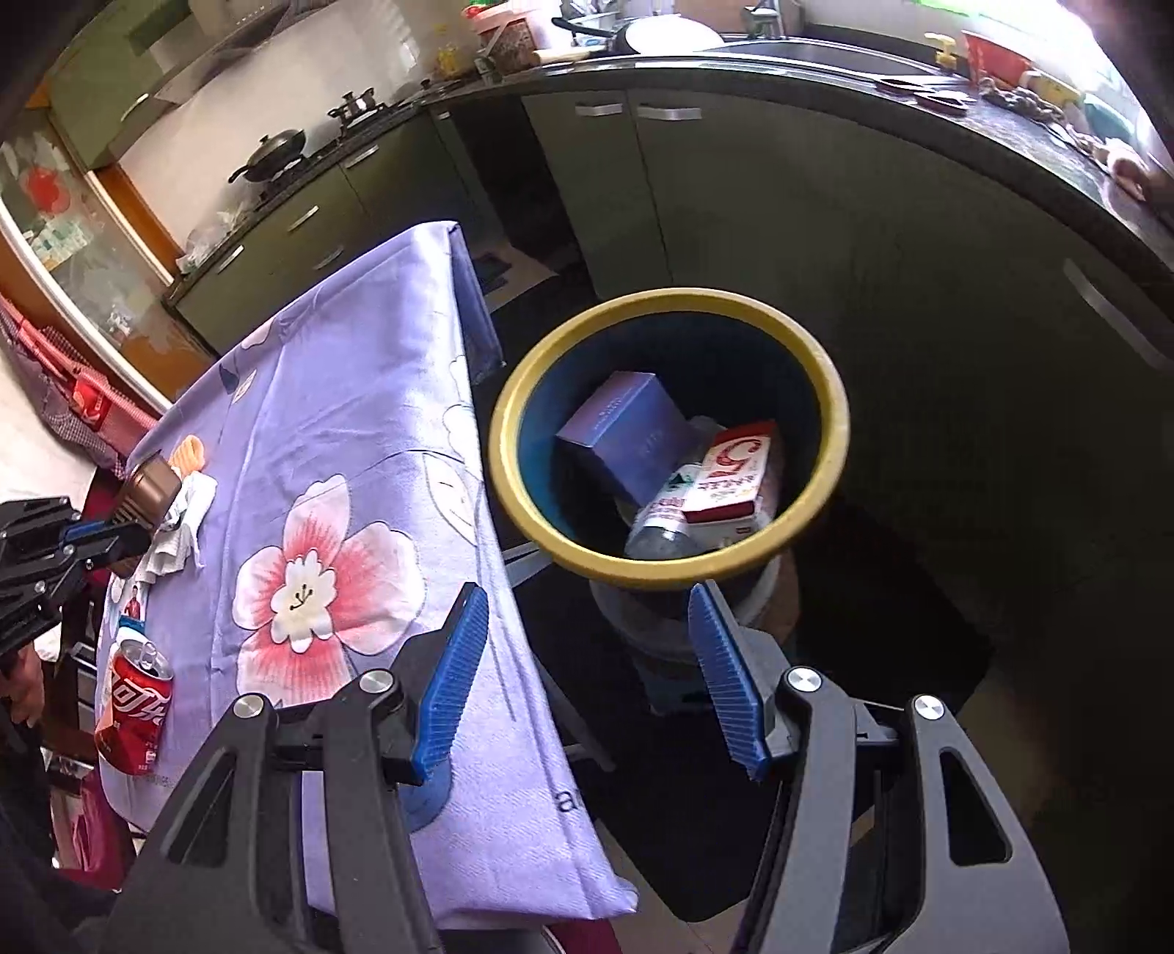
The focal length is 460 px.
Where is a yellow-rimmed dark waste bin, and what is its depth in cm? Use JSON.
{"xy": [731, 359], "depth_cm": 33.9}
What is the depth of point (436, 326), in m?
0.322
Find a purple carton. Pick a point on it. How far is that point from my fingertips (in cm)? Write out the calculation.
Where the fingertips would meet: pixel (585, 609), depth ≈ 12.9 cm
Purple carton: pixel (629, 435), depth ≈ 33.4 cm
Ahead = object depth − fingertip depth = 33.4 − 12.9 = 20.5 cm
Right of the fingertips ≈ 3.5 cm
Down from the fingertips ≈ -7.2 cm
Distance = √(ahead² + right² + down²) = √(20.5² + 3.5² + (-7.2)²) = 22.0 cm
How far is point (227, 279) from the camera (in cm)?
124.8
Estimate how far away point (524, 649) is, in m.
0.208
